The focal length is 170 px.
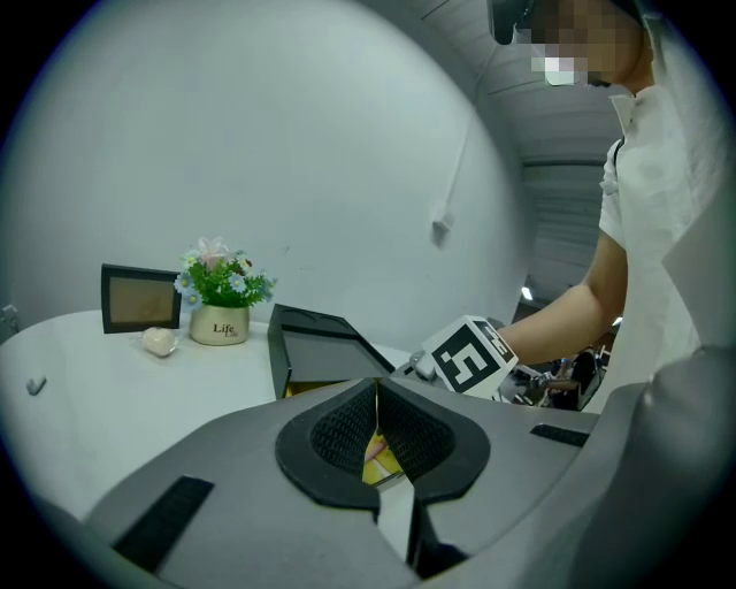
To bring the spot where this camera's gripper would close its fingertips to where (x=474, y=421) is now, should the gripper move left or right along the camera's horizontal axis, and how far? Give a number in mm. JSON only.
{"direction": "right", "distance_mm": 34}

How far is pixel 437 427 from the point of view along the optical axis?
0.060m

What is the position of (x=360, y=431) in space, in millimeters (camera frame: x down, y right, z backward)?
(79, -7, -84)

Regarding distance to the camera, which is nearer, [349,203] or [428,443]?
[428,443]

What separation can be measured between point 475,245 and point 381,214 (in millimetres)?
683

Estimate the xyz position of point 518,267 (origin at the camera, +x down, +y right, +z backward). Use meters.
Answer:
(-0.278, 1.549, -1.528)

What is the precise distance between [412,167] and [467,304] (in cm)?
85.9

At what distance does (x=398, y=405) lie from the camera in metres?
0.084

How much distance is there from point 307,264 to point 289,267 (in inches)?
2.10

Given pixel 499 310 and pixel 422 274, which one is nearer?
pixel 422 274

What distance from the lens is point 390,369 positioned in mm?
331

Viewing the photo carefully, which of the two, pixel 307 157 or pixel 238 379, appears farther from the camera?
pixel 307 157

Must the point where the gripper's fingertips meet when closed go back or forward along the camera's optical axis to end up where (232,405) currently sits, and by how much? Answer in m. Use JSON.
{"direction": "forward", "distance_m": 0.064}

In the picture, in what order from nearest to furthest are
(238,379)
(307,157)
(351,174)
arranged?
(238,379) < (307,157) < (351,174)

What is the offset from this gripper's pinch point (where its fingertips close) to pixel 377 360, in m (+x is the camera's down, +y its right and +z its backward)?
(0.092, 0.004, -0.252)

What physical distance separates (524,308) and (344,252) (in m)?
5.143

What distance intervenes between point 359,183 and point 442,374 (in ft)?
1.809

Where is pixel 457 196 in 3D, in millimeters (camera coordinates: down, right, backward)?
(-476, 413, -737)

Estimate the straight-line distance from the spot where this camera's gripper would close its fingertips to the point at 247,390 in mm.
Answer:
241

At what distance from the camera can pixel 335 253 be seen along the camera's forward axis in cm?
51.8

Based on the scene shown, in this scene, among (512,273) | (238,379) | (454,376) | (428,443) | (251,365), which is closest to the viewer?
(428,443)

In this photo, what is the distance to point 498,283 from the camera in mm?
1274

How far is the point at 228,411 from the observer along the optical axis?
6.35 inches

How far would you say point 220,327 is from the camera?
26.1 centimetres

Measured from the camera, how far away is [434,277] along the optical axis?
789 mm

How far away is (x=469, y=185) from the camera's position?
0.774 m

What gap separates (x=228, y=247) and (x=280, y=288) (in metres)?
0.175
